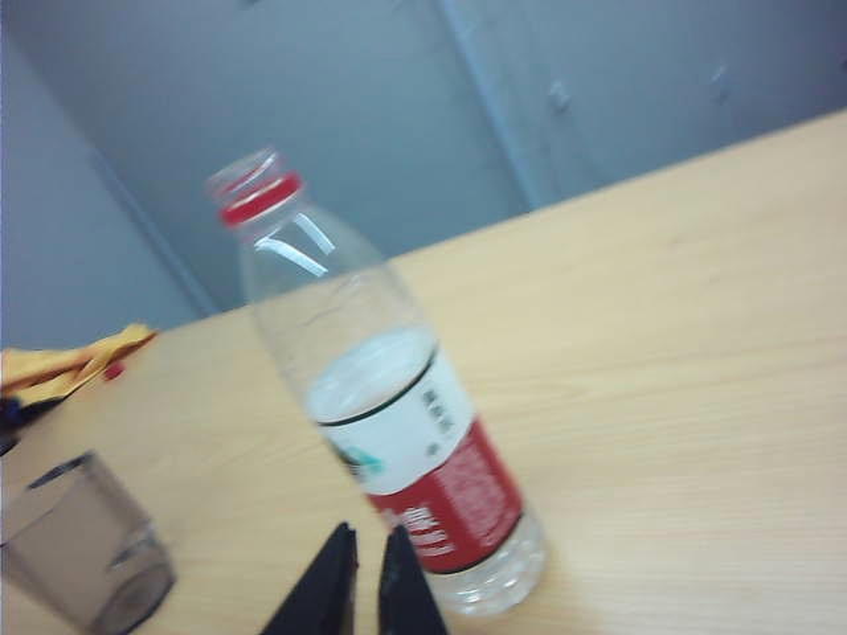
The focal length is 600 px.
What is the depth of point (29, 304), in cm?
219.4
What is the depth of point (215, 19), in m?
1.995
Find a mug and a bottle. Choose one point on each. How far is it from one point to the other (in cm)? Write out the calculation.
Mug: at (80, 541), depth: about 36.8 cm
Bottle: at (397, 425), depth: about 22.9 cm
Difference in the image plane: about 22.3 cm
Depth difference = 36.8 - 22.9 = 13.9 cm
Straight-line distance = sqrt(difference in the image plane^2 + depth difference^2) = sqrt(22.3^2 + 13.9^2) = 26.3 cm
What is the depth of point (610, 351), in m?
0.416
